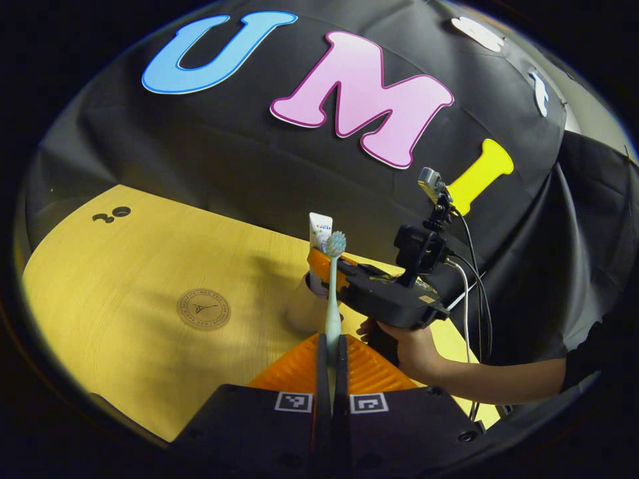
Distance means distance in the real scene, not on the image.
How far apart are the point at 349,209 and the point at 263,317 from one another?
37.2 centimetres

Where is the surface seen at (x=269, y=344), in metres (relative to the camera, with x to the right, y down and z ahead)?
(-0.080, 0.182, 0.287)

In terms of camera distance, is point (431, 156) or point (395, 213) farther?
point (395, 213)

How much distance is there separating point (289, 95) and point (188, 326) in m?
0.505

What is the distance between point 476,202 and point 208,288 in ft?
2.540

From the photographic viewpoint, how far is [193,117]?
1.113ft

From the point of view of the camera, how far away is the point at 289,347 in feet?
0.972

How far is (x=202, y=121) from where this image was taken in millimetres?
352

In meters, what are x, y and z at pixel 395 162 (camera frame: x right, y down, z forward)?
(0.183, -0.216, 0.469)

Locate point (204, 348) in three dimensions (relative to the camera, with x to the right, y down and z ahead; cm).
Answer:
(-16.5, 16.9, 23.0)

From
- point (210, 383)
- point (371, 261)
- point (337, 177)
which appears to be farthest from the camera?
point (371, 261)

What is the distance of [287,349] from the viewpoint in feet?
0.954

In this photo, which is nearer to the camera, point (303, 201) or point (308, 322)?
point (308, 322)

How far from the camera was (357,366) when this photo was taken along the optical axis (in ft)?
0.303

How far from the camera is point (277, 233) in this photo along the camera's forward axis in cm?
60.5

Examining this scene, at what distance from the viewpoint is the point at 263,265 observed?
460 mm

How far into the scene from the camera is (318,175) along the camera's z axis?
487mm

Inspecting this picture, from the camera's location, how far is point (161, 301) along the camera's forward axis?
258 millimetres

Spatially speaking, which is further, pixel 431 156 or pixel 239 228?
pixel 239 228

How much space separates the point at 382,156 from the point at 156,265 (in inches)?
21.68

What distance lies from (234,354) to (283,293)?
0.596 ft

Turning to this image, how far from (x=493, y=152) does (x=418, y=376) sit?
2.248 feet

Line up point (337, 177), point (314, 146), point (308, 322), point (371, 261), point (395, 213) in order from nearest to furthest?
point (308, 322) < point (314, 146) < point (337, 177) < point (395, 213) < point (371, 261)
